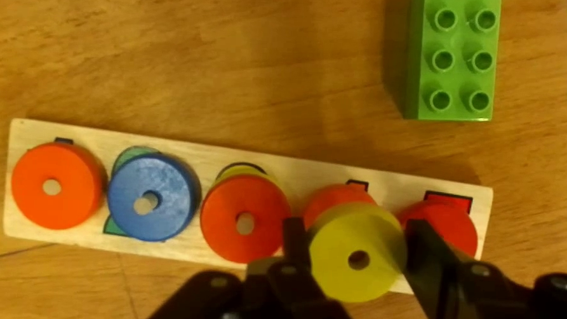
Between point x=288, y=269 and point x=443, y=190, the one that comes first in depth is point x=288, y=269.
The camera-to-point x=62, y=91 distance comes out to 21.2 centimetres.
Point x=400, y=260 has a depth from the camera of 16.1 centimetres.
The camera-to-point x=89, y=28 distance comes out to 21.1 centimetres.
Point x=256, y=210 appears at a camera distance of 19.6 centimetres.
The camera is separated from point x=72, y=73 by 21.2 centimetres.
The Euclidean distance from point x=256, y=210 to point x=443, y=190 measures 8.8 centimetres.
